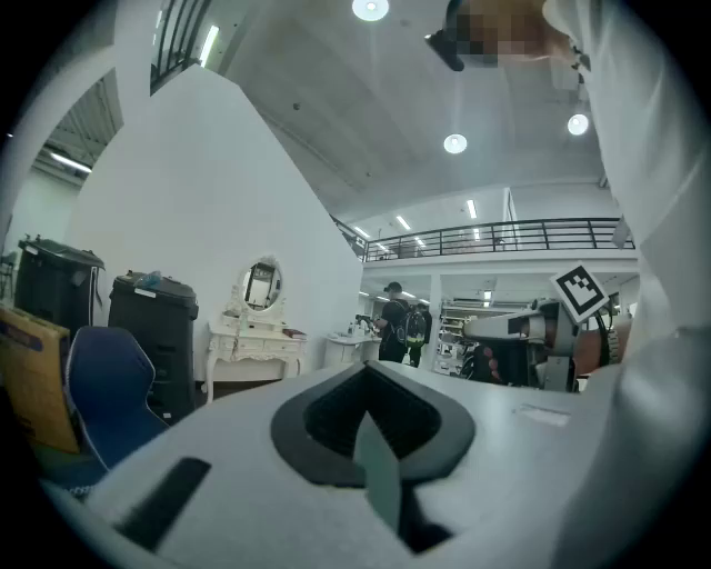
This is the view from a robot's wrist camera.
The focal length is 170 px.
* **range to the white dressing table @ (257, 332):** 1.480 m
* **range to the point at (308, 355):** 2.219 m
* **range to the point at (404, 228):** 7.581 m
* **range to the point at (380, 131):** 3.827 m
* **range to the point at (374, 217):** 7.100 m
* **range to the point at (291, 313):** 2.047 m
